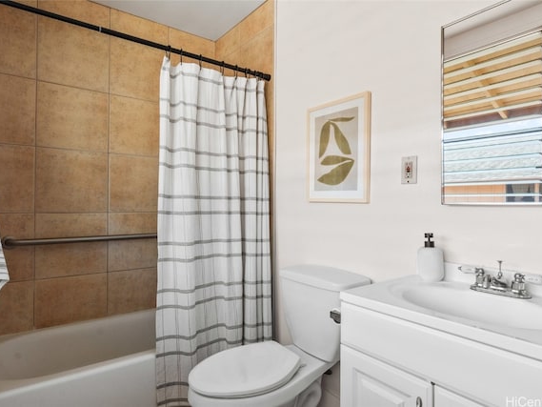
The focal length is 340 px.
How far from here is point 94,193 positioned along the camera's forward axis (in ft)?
7.17

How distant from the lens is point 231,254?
194 cm

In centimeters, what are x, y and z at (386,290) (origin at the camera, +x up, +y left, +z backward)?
(-28, -38, -109)

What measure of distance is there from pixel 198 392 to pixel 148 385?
0.59m

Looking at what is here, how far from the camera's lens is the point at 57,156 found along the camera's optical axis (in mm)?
2064

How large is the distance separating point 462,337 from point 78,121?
2292 mm

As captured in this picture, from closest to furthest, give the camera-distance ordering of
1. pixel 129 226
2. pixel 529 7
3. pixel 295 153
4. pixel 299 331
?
pixel 529 7
pixel 299 331
pixel 295 153
pixel 129 226

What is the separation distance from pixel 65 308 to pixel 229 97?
163 centimetres

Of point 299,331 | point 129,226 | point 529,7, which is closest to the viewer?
point 529,7

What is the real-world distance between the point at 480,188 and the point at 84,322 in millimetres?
2238

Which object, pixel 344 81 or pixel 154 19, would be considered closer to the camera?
pixel 344 81

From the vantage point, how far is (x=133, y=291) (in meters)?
2.34

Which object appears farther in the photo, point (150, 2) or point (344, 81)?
point (150, 2)

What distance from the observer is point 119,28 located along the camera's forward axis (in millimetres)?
2319

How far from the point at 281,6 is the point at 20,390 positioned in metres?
2.36

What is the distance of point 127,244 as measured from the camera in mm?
2306

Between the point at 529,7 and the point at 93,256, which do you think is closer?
the point at 529,7

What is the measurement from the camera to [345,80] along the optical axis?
5.43 ft

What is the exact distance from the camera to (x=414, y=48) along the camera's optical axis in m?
1.36

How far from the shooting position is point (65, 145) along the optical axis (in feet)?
6.85

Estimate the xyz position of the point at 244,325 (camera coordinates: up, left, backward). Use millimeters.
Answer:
(-720, 156, -1992)

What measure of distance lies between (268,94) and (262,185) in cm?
59

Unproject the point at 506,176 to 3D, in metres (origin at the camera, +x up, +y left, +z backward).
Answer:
(0.09, -0.78, -1.10)
